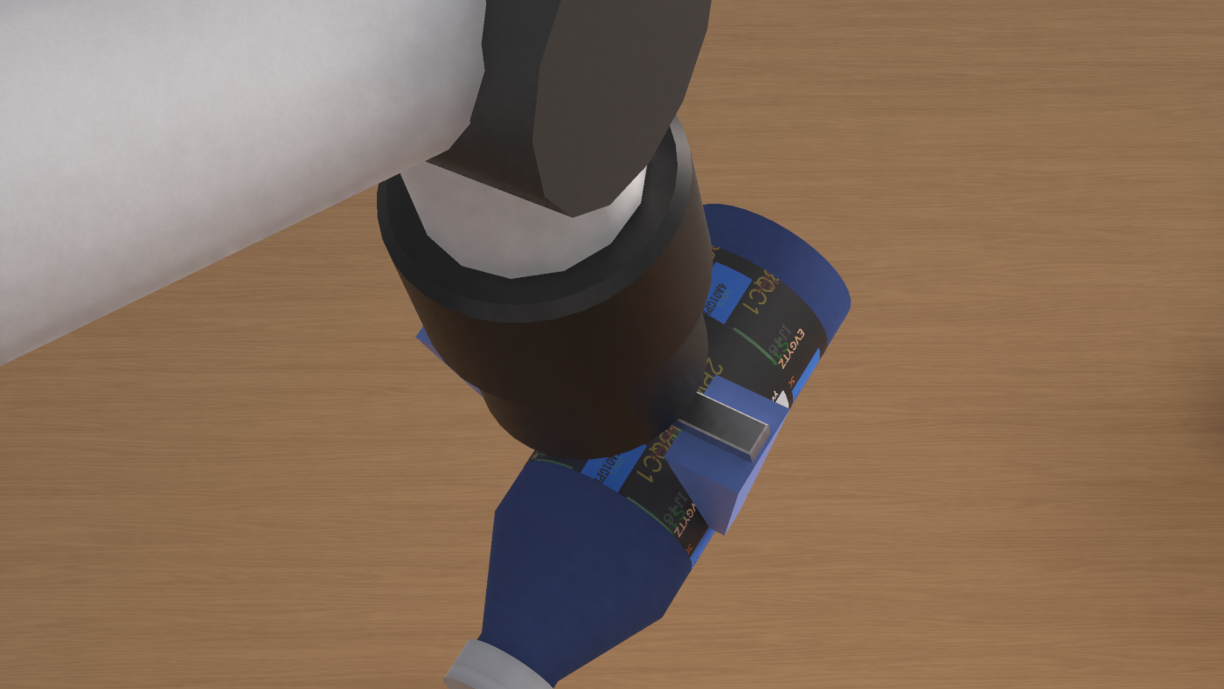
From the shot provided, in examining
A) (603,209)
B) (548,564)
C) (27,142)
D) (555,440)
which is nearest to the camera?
(27,142)

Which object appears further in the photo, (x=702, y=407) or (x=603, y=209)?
(x=702, y=407)

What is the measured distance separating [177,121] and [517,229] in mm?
147

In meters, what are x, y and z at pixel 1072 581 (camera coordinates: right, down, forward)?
(0.445, 0.229, 2.122)

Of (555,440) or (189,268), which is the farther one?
(555,440)

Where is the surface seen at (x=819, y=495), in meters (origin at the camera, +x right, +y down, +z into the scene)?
(0.209, 0.151, 2.207)

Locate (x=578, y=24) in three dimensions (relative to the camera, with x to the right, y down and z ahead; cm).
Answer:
(-0.6, -6.0, 41.1)

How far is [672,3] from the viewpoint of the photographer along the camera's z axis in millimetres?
445

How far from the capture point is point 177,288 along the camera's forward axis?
2439mm

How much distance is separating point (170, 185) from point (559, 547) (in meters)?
0.29

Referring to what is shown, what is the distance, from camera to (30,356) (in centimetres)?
235.8

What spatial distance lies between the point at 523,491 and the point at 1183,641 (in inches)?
61.54

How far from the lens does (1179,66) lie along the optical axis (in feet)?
9.01

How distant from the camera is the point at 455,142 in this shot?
426 mm

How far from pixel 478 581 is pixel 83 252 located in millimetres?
1815

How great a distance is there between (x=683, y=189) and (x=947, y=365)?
6.156 feet

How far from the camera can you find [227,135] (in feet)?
1.15

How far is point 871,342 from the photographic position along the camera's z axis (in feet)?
7.79

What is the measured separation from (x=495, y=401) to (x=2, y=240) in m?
0.26

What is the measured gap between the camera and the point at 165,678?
2.04 metres

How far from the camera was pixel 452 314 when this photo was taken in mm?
500

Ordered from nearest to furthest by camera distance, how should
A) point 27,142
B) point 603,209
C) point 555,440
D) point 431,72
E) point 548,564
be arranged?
1. point 27,142
2. point 431,72
3. point 603,209
4. point 555,440
5. point 548,564
